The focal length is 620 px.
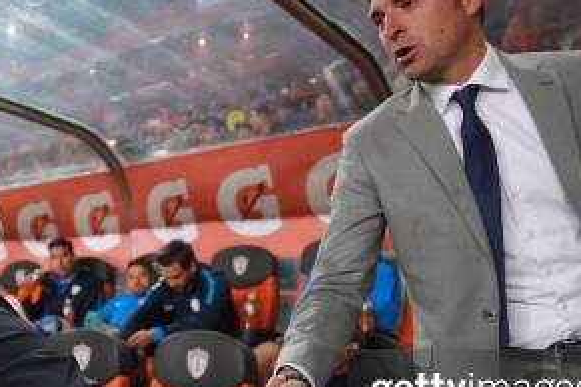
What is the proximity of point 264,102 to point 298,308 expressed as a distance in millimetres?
4033

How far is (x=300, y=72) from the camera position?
4.96 m

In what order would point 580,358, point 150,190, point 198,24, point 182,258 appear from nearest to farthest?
point 580,358
point 198,24
point 182,258
point 150,190

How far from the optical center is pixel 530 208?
4.70 ft

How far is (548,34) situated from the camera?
13.8 ft

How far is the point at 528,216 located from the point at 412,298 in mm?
309

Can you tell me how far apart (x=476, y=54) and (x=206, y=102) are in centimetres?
405

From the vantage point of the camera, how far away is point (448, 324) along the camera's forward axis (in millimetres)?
1348

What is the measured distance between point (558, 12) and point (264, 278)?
302 centimetres

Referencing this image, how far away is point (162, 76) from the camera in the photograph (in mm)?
5045

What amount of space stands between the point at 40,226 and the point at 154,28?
4255mm

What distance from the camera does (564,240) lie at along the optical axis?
1.40 metres

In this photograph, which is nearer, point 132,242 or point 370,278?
point 370,278

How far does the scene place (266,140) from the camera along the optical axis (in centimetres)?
576

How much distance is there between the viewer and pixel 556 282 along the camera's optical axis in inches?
54.2

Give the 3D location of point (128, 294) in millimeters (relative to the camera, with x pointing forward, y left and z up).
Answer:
(5797, 1566, -974)

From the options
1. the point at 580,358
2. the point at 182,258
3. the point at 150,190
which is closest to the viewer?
the point at 580,358

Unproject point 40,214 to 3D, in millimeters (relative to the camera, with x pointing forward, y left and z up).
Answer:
(7590, 3148, -267)

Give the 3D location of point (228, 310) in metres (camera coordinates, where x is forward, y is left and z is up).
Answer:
(5.07, 0.52, -0.98)

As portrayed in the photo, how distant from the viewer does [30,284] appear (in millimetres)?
6714

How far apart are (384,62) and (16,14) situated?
2.61 m

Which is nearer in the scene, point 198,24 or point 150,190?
point 198,24

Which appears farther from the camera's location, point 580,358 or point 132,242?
point 132,242
